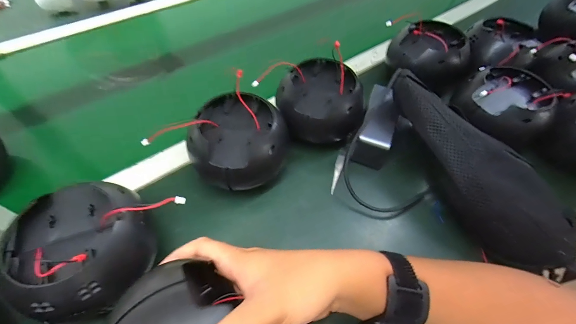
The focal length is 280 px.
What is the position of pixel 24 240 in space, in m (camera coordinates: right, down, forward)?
(-0.247, 0.074, 0.255)

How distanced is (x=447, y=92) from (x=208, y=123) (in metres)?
0.430

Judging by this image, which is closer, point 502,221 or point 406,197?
point 502,221

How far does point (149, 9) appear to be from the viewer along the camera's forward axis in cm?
63.3

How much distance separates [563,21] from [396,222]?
541 mm

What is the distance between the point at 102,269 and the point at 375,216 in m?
0.320

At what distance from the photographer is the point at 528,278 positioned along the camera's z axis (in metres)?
0.253

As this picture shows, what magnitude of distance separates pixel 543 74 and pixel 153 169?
2.075 feet

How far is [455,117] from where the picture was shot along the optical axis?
0.338 metres

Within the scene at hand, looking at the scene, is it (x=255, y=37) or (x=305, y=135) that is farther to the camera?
(x=255, y=37)

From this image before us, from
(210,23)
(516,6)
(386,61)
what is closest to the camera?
(386,61)

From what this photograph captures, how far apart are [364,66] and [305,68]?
0.181m

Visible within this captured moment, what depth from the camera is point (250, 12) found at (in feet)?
2.266

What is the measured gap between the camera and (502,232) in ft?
1.086

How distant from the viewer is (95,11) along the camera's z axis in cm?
66.3

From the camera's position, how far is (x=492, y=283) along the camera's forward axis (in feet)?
0.786

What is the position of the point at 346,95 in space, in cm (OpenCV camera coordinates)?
(8.3, -9.5, 39.2)

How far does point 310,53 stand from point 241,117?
15.65 inches

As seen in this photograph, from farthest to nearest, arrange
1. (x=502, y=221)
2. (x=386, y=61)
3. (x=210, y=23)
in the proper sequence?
1. (x=210, y=23)
2. (x=386, y=61)
3. (x=502, y=221)

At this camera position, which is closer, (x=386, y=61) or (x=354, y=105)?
(x=354, y=105)

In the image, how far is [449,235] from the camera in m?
0.366

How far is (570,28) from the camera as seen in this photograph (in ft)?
1.693

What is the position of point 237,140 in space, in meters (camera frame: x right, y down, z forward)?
(-0.061, -0.026, 0.333)
